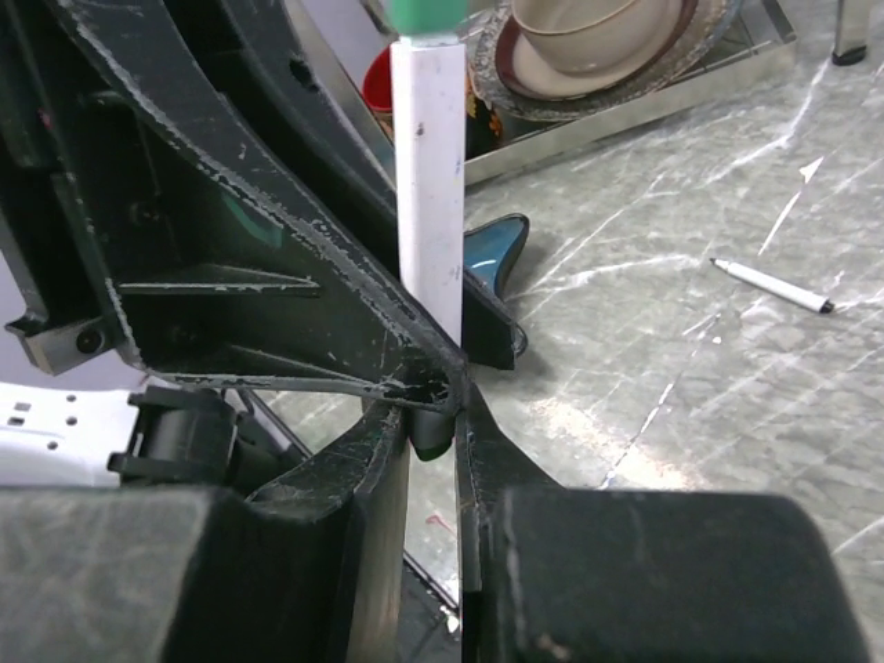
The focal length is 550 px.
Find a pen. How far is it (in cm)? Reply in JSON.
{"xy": [808, 300], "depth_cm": 36.1}
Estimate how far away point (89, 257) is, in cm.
11.8
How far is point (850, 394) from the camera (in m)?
0.328
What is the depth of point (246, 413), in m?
0.547
